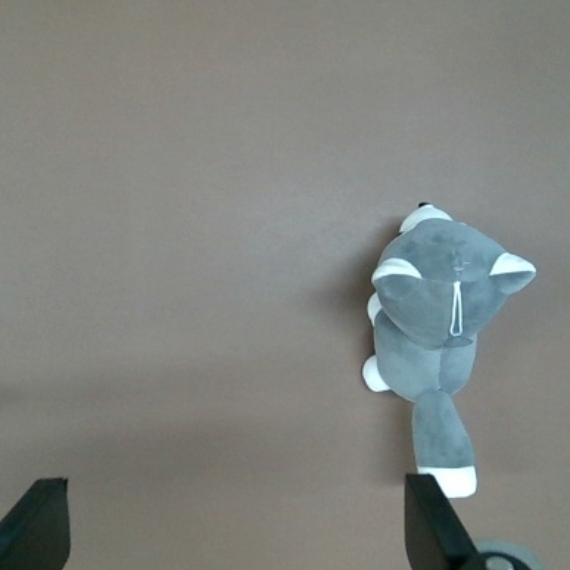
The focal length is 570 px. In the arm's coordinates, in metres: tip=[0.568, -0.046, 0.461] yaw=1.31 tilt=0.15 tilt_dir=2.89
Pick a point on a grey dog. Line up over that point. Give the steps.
Grey dog: at (445, 333)
Spot straight below the gripper: (262, 343)
Gap right in the picture: about 0.164 m
Gap up in the picture: about 0.017 m
Picture right, in the arm's axes = (cos(yaw), sin(yaw)) = (cos(1.31), sin(1.31)) = (0.258, 0.966)
Picture up, in the arm's axes = (-sin(yaw), cos(yaw)) = (-0.966, 0.258)
Move = gap right * picture right + gap up * picture up = 0.164 * (0.258, 0.966) + 0.017 * (-0.966, 0.258) = (0.026, 0.163) m
Target = tip + move = (0.568, -0.046) + (0.026, 0.163) = (0.594, 0.117) m
Length of the move = sqrt(0.026^2 + 0.163^2) = 0.165 m
Lined up to begin with (within 0.02 m)? 0.165 >= 0.02, so no
